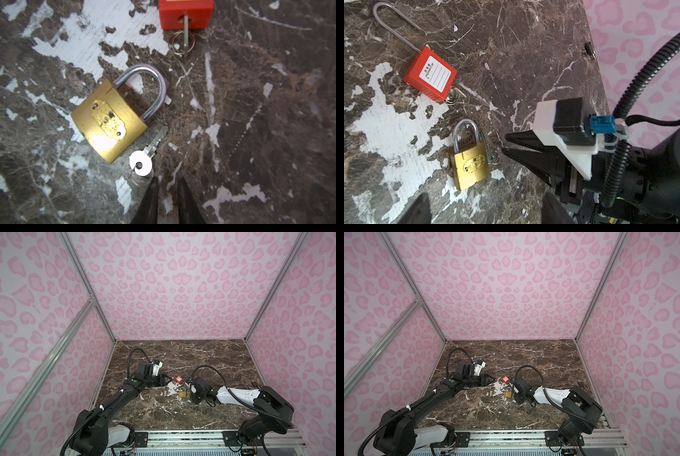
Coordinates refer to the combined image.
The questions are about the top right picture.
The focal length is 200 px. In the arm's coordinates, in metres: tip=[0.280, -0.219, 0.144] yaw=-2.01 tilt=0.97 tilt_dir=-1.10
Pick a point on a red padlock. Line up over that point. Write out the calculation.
Red padlock: at (430, 75)
Spot straight below the gripper: (385, 173)
Gap right in the image ≈ 0.028 m
Gap up in the image ≈ 0.091 m
Image right, in the arm's axes = (cos(yaw), sin(yaw)) = (cos(-2.01), sin(-2.01)) = (-0.425, -0.905)
Image up, in the arm's axes = (-sin(yaw), cos(yaw)) = (0.905, -0.425)
Move = gap right × image right + gap up × image up = 0.028 × (-0.425, -0.905) + 0.091 × (0.905, -0.425) = (0.070, -0.064) m
Target = tip + move = (0.280, -0.219) + (0.070, -0.064) = (0.350, -0.283) m
Length of the move = √(0.070² + (-0.064)²) = 0.095 m
Lined up to begin with (within 0.02 m)? 0.095 ≥ 0.02, so no
